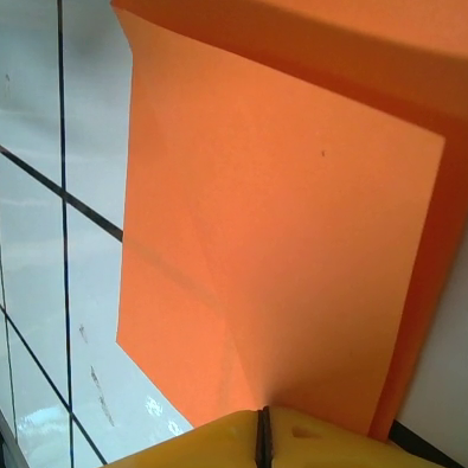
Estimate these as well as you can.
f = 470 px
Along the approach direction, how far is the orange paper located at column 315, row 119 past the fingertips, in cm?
1.1 centimetres
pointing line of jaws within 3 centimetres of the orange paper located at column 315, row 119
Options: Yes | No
No
